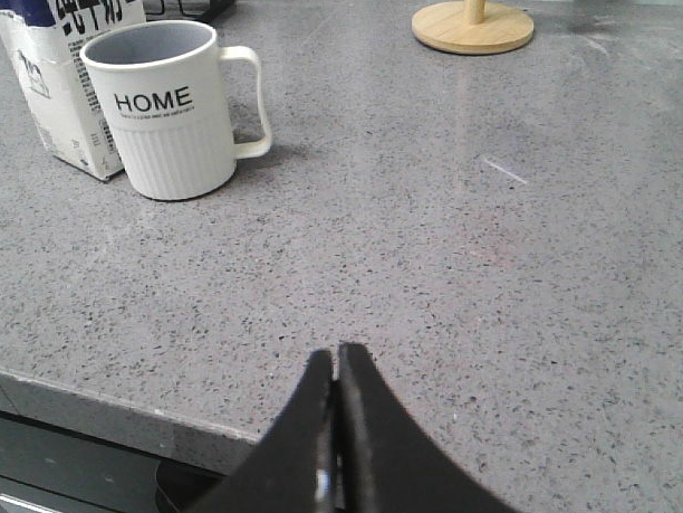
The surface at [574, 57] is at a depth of 50.5 cm.
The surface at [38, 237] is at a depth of 34.0 cm.
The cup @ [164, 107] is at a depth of 31.6 cm.
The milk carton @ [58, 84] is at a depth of 33.9 cm.
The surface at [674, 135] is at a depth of 39.1 cm.
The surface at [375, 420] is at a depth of 8.4 cm.
